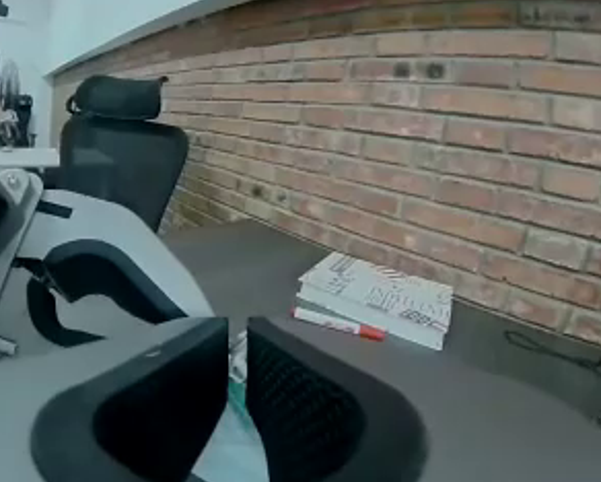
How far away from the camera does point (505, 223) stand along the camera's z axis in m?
0.557

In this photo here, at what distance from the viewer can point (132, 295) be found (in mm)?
136

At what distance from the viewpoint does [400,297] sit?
552mm

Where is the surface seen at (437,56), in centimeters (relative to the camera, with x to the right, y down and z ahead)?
(29.4, -35.5, 54.7)

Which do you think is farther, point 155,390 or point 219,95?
point 219,95

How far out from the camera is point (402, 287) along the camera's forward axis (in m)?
0.587

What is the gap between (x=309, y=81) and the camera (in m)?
0.738

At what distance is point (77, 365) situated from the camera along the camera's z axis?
0.069 metres

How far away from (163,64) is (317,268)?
46.19 inches

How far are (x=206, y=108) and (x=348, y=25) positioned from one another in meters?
0.604

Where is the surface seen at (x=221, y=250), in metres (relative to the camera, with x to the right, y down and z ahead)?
(-0.182, 0.025, 0.712)

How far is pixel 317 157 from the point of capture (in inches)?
30.55

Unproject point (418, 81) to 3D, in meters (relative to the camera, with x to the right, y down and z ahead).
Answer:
(0.259, -0.318, 0.584)

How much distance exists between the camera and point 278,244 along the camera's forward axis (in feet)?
2.616

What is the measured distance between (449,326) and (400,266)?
19.0 centimetres

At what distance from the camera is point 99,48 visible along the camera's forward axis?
1.386m

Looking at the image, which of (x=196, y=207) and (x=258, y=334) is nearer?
(x=258, y=334)

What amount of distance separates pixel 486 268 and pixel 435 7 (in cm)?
53.4

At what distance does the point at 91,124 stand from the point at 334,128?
79.6 centimetres

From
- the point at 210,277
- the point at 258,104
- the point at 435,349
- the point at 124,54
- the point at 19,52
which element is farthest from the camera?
the point at 19,52

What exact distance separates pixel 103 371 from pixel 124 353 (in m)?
0.012

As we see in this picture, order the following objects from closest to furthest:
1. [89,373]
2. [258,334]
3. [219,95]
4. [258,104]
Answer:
[89,373] → [258,334] → [258,104] → [219,95]

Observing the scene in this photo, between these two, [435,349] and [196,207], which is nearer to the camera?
[435,349]
